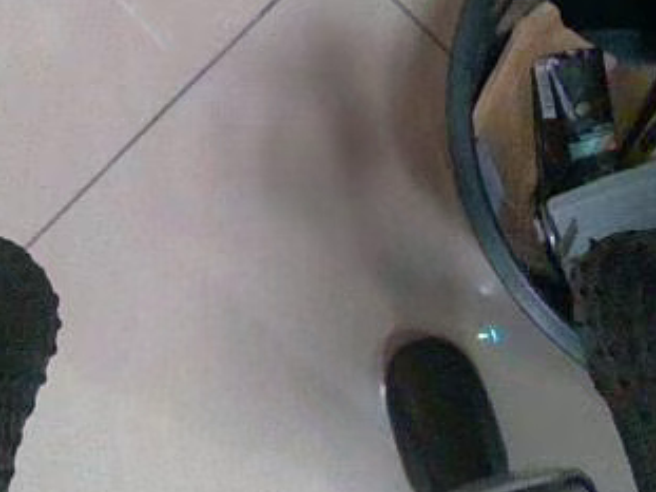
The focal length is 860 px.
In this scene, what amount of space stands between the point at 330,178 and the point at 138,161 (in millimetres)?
138

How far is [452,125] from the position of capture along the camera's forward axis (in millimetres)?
406

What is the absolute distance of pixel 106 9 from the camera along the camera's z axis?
1.990 feet

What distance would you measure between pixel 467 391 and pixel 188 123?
0.266 meters

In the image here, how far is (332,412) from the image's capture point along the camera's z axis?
0.606 metres

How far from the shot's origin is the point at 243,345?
1.997ft

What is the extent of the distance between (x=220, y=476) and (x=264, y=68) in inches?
11.40

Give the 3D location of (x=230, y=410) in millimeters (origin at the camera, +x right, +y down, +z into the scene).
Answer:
(-69, 117, 610)

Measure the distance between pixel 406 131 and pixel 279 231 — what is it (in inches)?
4.37

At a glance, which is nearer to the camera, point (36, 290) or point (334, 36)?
point (36, 290)

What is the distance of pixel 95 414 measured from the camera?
0.614 meters

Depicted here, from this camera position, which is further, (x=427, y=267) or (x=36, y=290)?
(x=427, y=267)

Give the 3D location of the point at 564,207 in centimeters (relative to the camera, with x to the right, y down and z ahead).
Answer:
(13.2, -2.1, 49.4)

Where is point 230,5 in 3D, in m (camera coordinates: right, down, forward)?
(-0.068, -0.170, 0.602)

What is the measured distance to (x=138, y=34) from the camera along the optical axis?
606 mm

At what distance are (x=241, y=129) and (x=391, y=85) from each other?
0.109 metres

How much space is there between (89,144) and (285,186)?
14.7 centimetres

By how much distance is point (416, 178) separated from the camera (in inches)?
23.44

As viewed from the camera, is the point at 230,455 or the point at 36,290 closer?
the point at 36,290

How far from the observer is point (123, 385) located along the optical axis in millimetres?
613

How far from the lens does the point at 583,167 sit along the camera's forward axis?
0.508 meters
